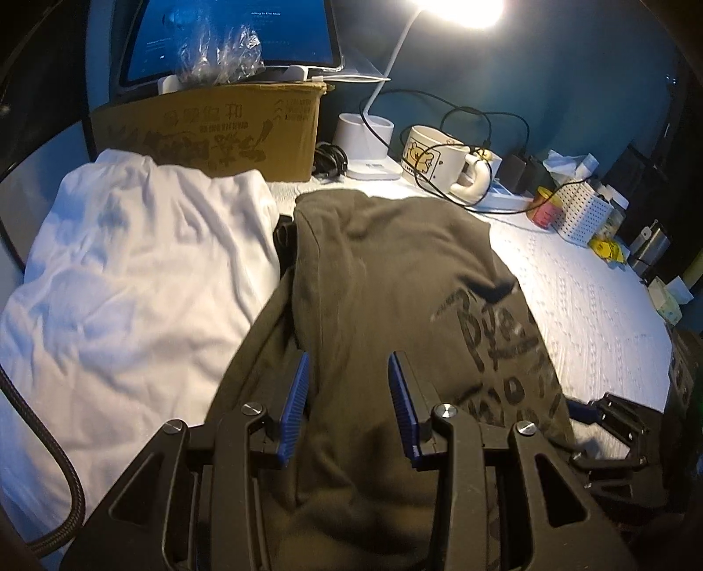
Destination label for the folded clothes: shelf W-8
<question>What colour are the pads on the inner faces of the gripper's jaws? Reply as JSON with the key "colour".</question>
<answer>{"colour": "blue"}</answer>
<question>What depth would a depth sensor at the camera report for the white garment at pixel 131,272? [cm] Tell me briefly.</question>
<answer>It's 14.4 cm away.</answer>
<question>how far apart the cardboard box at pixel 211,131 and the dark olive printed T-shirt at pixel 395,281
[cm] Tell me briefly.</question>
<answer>Close to 23.6 cm.</answer>
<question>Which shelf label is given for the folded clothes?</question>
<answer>The folded clothes should go to shelf W-8.</answer>
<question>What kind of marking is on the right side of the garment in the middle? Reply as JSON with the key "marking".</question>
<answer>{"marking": "dark handwriting-style lettering"}</answer>
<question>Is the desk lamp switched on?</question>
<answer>Yes, it is on.</answer>
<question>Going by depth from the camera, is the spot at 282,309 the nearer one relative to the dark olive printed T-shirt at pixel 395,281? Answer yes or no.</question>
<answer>Yes.</answer>
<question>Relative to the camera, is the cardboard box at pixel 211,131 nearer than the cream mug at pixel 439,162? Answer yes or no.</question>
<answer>Yes.</answer>
